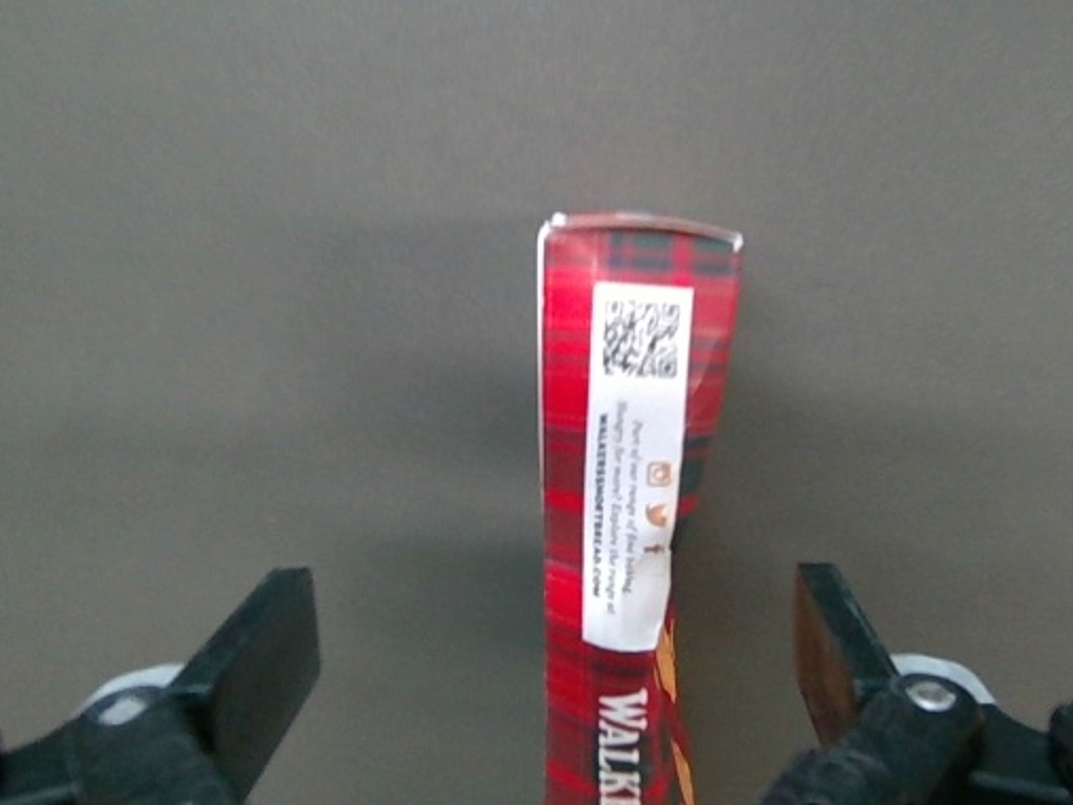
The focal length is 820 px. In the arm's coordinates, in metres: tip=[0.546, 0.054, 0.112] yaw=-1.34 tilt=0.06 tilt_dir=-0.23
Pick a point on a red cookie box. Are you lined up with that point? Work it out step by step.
Red cookie box: pixel (635, 511)
Spot straight below the gripper: (550, 550)
Error right in the image ≈ 0.018 m
Error up in the image ≈ 0.010 m
Image right, in the arm's axes = (cos(yaw), sin(yaw)) = (cos(-1.34), sin(-1.34)) = (0.229, -0.973)
Image up, in the arm's axes = (-sin(yaw), cos(yaw)) = (0.973, 0.229)
Move = error right · image right + error up · image up = 0.018 · (0.229, -0.973) + 0.010 · (0.973, 0.229) = (0.014, -0.015) m
Target = tip + move = (0.546, 0.054) + (0.014, -0.015) = (0.560, 0.039) m
Distance to move = √(0.014² + (-0.015)²) = 0.021 m
Lined up (within 0.02 m)? 0.021 ≥ 0.02, so no
